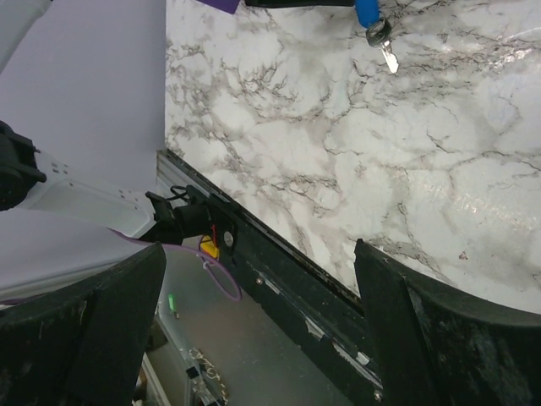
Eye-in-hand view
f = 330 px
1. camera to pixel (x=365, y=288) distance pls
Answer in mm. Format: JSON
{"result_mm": 130}
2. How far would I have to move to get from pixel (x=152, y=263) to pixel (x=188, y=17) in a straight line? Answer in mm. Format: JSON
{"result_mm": 617}
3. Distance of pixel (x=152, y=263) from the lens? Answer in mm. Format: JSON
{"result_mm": 131}
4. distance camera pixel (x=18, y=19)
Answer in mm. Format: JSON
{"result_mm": 259}
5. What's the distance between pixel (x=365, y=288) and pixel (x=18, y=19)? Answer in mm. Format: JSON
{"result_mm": 324}
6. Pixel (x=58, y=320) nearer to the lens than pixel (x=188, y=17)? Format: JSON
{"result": true}
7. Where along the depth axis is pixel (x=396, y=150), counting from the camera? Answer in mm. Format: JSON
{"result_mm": 322}
